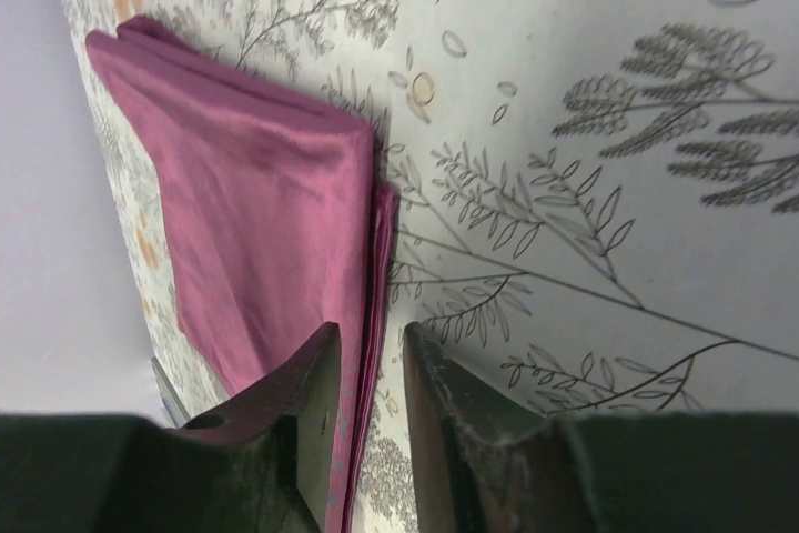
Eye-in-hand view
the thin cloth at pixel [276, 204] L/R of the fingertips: Left
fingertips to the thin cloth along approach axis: 2.3 in
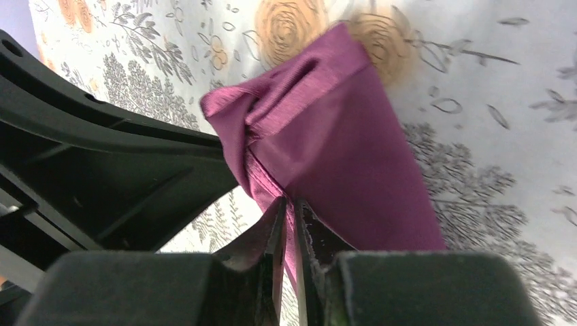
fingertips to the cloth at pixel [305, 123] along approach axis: 0.5 in
